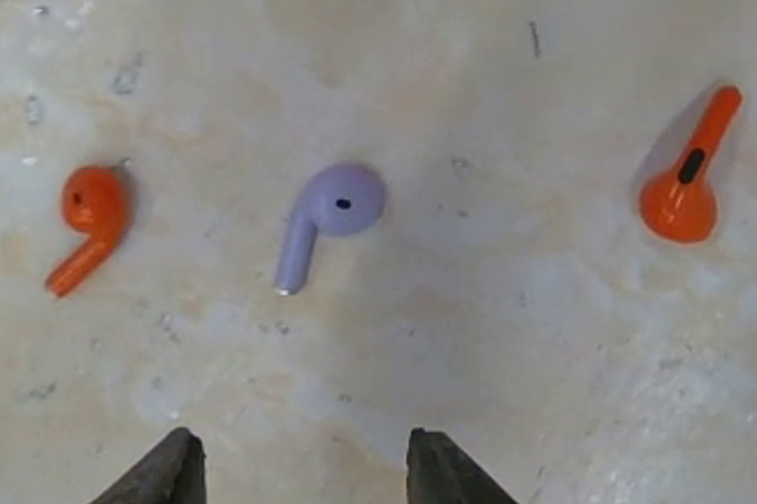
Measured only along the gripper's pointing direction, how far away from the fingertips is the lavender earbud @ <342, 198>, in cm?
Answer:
~6.7 centimeters
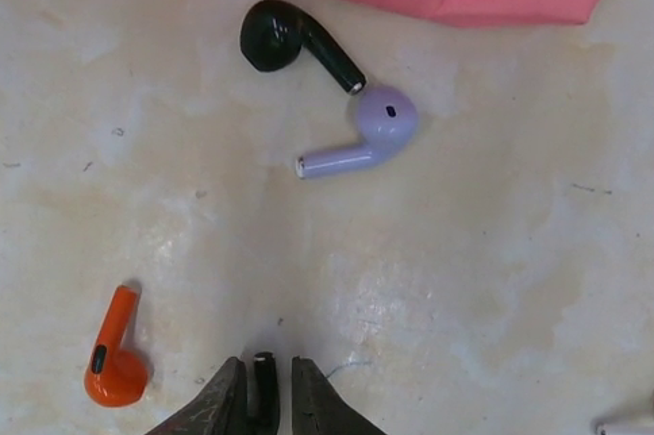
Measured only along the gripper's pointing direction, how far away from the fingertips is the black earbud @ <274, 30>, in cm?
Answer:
~4.8 centimeters
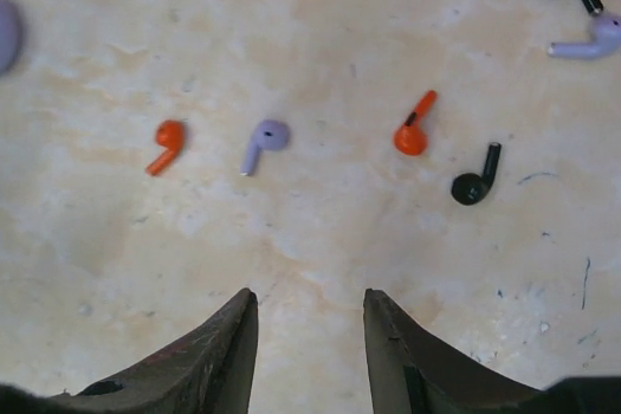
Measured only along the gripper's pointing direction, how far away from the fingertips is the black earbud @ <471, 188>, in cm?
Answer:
~7.7 centimeters
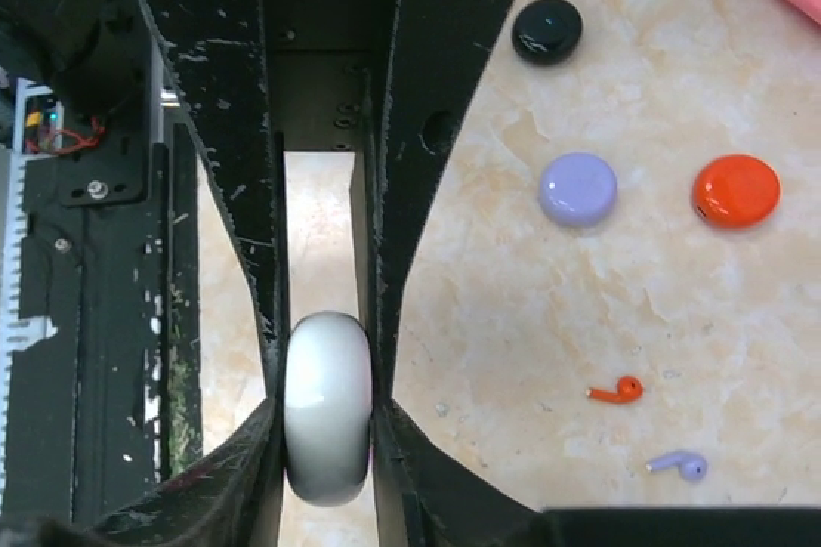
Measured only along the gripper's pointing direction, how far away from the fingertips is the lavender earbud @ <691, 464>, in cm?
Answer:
~7.7 centimeters
